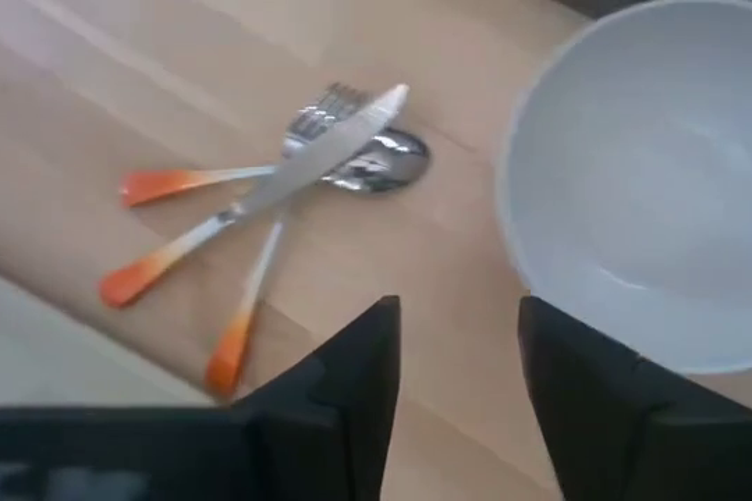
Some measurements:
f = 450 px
[request] How much should the end effector move right or left, up or down, and forward or back to get to the white bowl at (684, 181)?
(a) 13 centimeters left, then 0 centimeters up, then 14 centimeters forward
(b) 13 centimeters right, then 0 centimeters up, then 14 centimeters forward
[reply] (b) 13 centimeters right, then 0 centimeters up, then 14 centimeters forward
